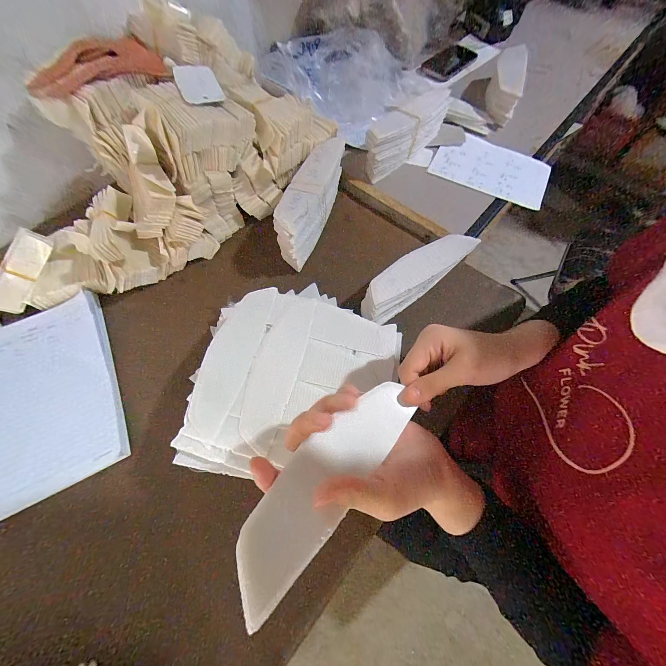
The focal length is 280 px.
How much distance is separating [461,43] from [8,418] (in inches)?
45.33

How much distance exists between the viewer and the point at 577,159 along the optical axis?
3.549ft

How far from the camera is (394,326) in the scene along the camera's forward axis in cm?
34.3

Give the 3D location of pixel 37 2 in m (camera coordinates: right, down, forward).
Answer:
(-0.436, -0.487, 0.419)

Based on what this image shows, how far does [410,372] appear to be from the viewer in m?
0.250

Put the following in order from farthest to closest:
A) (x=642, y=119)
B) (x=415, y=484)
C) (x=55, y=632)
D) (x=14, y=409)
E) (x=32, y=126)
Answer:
(x=642, y=119) → (x=32, y=126) → (x=14, y=409) → (x=55, y=632) → (x=415, y=484)

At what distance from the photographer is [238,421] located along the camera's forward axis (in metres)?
0.280

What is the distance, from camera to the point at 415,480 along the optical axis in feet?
0.635

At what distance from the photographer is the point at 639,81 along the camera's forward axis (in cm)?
91.4

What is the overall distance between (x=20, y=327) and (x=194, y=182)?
31.4cm

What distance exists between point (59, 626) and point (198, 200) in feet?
1.620

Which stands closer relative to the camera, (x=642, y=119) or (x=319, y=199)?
(x=319, y=199)

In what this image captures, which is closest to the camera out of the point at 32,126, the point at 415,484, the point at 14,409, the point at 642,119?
the point at 415,484

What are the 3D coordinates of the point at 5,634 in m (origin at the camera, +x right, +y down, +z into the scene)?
(-0.307, 0.283, 0.267)

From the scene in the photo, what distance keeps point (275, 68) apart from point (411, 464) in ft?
2.355

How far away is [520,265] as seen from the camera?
4.426ft

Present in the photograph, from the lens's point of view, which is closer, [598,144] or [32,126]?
[32,126]

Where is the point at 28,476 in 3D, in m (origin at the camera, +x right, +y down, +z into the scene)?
(-0.345, 0.162, 0.321)

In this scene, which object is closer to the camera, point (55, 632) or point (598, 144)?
point (55, 632)

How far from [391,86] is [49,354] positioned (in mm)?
794

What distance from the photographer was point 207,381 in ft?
0.961

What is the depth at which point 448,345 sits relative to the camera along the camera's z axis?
0.805 feet

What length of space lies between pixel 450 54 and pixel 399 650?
1569 millimetres
